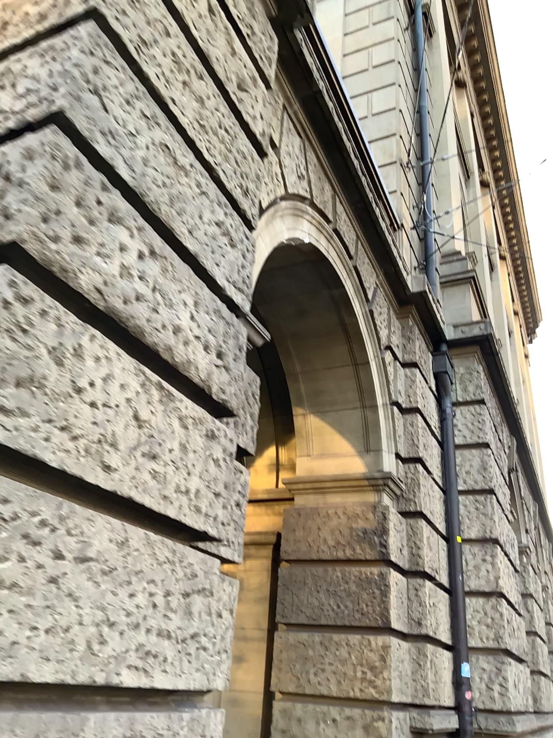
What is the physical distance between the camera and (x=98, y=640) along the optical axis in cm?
168

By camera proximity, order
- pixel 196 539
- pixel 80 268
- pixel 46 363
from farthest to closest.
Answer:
pixel 196 539, pixel 80 268, pixel 46 363

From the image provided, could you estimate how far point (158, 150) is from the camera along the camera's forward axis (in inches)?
91.3

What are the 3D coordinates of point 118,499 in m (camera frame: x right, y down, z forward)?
(-0.49, 0.43, 1.92)

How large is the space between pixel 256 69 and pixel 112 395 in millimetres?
2372

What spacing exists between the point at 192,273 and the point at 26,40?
1016 mm

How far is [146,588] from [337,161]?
12.8 ft

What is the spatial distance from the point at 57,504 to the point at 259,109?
257cm

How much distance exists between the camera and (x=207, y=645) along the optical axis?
2150mm

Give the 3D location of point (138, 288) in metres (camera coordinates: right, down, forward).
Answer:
(-0.46, -0.24, 2.05)

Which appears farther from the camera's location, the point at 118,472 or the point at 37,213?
the point at 118,472

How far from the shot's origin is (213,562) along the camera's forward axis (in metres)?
2.37

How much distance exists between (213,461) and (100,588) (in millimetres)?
790

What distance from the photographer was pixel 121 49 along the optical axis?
2213mm

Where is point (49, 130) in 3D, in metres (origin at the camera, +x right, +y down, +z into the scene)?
(-0.68, -0.70, 1.84)

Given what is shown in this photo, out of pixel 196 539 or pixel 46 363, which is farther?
pixel 196 539

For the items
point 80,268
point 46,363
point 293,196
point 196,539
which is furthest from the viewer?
point 293,196

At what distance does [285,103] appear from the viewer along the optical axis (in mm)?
4277

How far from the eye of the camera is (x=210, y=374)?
7.99ft

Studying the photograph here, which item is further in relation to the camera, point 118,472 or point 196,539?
point 196,539

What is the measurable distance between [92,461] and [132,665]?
0.61 meters

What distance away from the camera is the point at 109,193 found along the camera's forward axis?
2018 millimetres

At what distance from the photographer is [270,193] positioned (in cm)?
372
